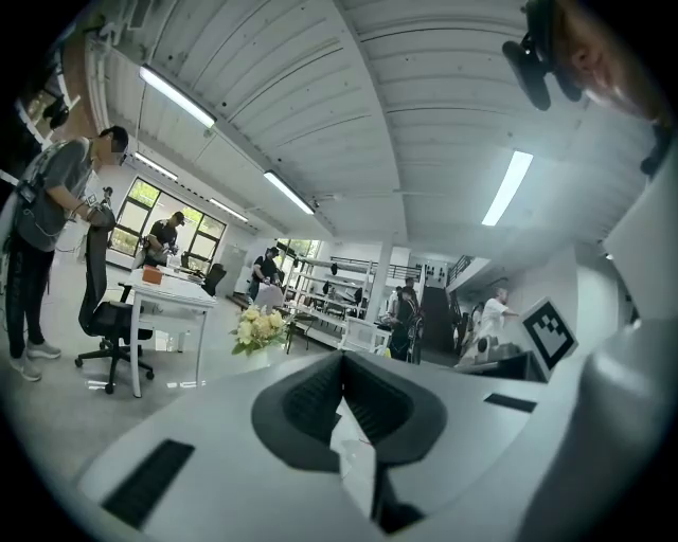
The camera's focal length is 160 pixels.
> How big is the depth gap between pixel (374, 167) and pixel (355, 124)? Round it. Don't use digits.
Two feet.
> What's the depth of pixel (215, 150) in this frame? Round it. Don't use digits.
Six feet.
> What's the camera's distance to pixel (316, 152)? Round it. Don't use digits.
Six feet.
